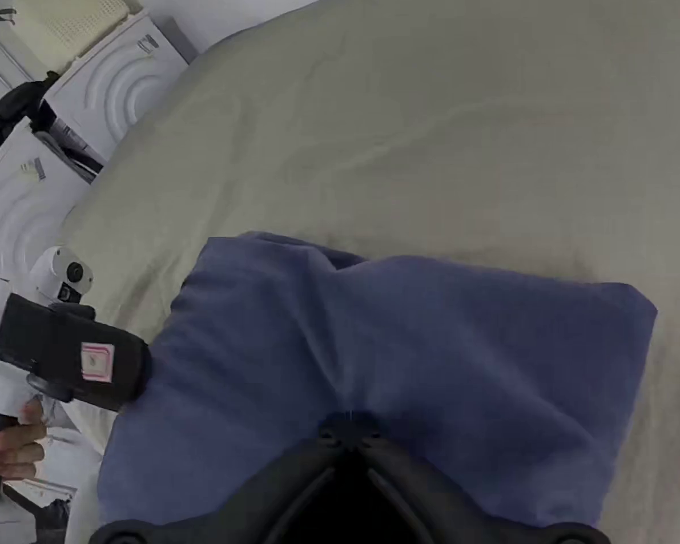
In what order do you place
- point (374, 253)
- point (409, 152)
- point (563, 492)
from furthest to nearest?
point (409, 152), point (374, 253), point (563, 492)

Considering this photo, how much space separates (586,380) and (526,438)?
0.029 meters

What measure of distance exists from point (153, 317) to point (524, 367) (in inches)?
10.29

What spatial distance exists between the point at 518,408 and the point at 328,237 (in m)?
0.137

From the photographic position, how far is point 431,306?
116mm

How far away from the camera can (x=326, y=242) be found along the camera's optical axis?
0.189m

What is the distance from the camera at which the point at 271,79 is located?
40.1cm

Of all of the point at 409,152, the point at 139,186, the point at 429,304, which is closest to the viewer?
the point at 429,304

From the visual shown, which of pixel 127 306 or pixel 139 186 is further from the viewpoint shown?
pixel 139 186

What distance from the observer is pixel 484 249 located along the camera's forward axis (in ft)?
0.469

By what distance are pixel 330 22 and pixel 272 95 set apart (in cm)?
27.4

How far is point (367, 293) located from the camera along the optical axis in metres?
0.127

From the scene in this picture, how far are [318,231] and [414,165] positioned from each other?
0.072 metres

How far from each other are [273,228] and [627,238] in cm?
20.9

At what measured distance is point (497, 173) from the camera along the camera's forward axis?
0.160m

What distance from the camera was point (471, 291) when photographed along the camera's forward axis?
0.375ft

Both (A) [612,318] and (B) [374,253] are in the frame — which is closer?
(A) [612,318]

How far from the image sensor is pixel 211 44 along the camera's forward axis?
1106 millimetres

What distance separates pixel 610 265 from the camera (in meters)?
0.110

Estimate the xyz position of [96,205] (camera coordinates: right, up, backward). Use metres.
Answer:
(-0.514, 0.141, -0.554)

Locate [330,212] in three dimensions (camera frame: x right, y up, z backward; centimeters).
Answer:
(-0.6, 3.7, -20.1)

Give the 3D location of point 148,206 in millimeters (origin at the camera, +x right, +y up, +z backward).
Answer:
(-245, 84, -365)

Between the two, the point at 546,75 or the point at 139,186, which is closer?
the point at 546,75
